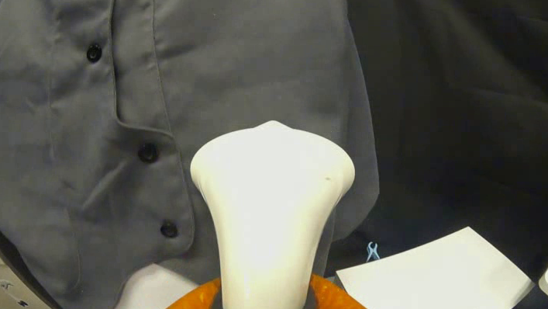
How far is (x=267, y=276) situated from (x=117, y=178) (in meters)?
0.149

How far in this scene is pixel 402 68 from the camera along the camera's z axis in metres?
0.906

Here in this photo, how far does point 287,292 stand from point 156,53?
198 millimetres

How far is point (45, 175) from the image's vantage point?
15.5 cm

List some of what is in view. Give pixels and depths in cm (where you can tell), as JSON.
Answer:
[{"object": "white sheet", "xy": [442, 279]}, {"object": "grey button-up shirt", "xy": [194, 54], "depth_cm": 17.3}, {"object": "white garment steamer", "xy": [268, 217], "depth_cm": 11.5}]

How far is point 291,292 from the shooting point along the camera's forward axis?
0.095m

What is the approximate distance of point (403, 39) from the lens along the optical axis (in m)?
0.865

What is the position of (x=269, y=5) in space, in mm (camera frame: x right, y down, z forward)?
(-2, -135, 167)

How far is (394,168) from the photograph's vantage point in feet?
3.027

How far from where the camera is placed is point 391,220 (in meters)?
0.888

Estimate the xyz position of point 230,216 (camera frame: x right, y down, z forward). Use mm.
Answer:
(-21, 35, 119)

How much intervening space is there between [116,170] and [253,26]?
167mm

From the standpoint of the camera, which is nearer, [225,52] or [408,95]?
[225,52]

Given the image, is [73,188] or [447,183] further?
[447,183]

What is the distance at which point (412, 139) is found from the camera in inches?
36.54

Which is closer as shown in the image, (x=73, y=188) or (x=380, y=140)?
(x=73, y=188)

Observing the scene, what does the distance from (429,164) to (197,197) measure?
3.168 feet

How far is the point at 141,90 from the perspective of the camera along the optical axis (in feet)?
0.556
